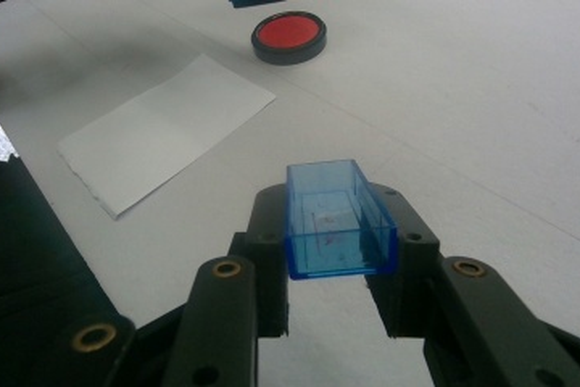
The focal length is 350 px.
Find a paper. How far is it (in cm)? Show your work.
Location: (144, 141)
Endpoints: (83, 183), (235, 73)
Size in the image = √((235 - 83)² + (183 - 73)²) = 188 px
Physical size ≈ 15.1 cm
Distance from the camera = focal length · physical size / size in the image = 350 · 15.1 / 188 = 28.1 cm
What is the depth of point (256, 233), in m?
0.081
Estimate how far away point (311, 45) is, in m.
0.300
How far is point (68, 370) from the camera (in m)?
0.050
